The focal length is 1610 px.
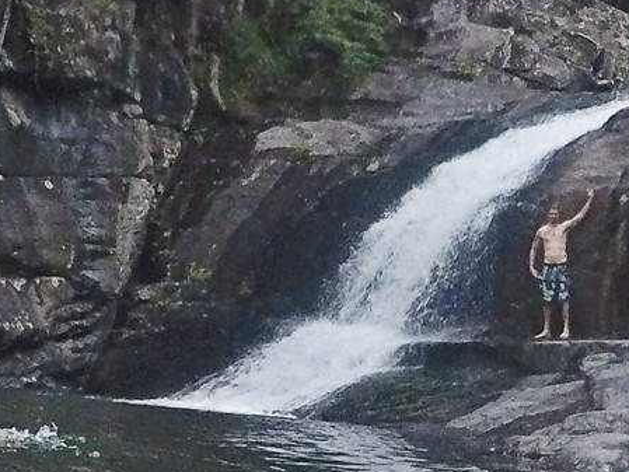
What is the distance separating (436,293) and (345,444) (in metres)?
6.97

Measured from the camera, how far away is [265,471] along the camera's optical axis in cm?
911

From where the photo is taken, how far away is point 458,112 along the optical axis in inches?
904

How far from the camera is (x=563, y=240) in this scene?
1689cm

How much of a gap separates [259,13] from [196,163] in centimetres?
340

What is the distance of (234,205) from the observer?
21341 mm

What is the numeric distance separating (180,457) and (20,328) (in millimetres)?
10088

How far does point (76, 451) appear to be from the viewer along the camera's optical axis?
9604 mm

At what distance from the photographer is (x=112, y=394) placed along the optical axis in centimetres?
1887

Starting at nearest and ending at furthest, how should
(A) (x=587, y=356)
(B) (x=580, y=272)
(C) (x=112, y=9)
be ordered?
(A) (x=587, y=356) < (B) (x=580, y=272) < (C) (x=112, y=9)

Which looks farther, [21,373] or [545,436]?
[21,373]

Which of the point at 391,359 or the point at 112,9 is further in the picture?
the point at 112,9

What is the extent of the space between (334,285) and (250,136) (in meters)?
3.84

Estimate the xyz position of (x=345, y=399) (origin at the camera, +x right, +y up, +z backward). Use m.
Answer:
(0.29, -1.55, -15.42)

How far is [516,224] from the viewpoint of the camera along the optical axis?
60.3 ft

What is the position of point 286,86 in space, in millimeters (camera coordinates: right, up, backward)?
(-415, 2215, -23714)

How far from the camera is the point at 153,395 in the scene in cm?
1826

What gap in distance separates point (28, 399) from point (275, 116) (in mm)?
8601

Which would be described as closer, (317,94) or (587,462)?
(587,462)

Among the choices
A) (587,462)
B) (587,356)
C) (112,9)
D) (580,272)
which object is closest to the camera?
(587,462)

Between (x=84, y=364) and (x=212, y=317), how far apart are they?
166cm

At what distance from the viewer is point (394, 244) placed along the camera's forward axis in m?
19.4

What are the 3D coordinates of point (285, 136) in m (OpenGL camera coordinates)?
(-0.41, 1.38, -22.33)
